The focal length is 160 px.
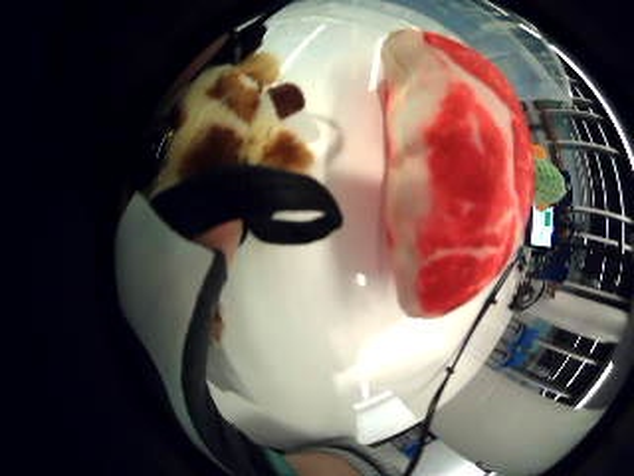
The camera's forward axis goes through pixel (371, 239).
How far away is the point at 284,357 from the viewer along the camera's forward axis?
9.7 centimetres

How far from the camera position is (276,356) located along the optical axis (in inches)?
3.70

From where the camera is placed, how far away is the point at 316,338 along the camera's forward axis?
106 mm

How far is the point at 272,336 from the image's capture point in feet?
0.30
